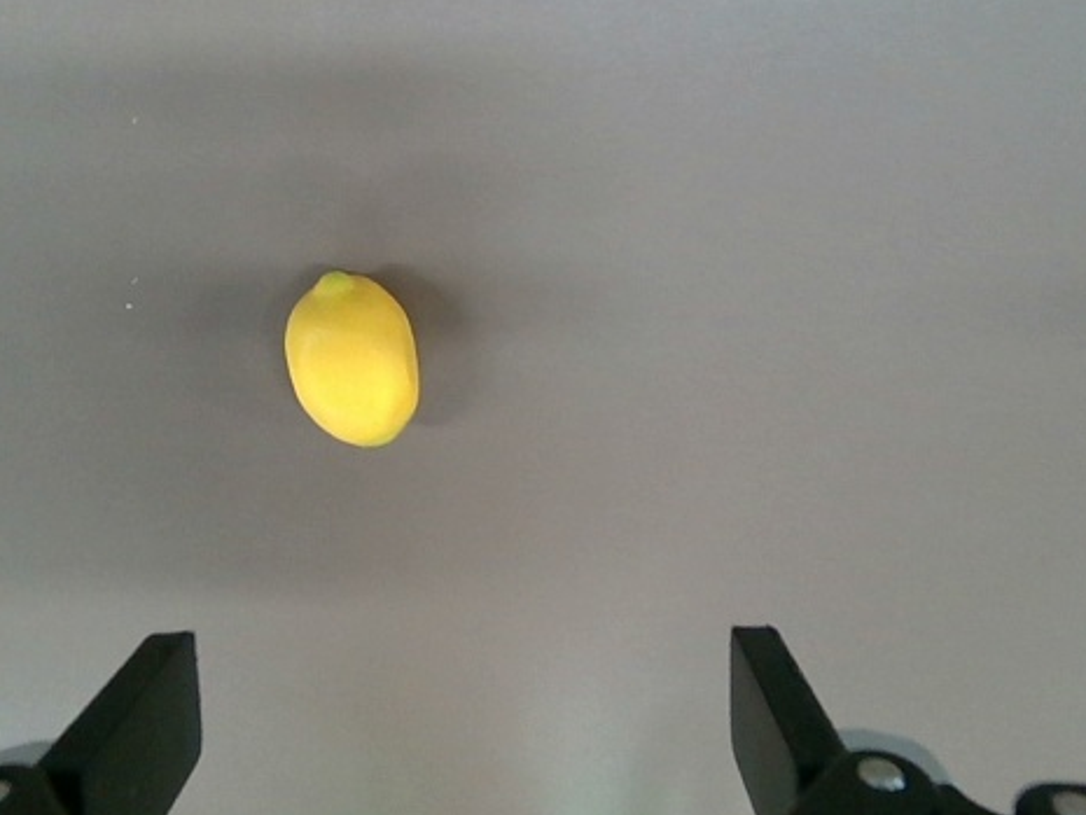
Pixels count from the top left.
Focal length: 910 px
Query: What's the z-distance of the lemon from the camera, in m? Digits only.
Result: 0.426
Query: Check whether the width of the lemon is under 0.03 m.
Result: No
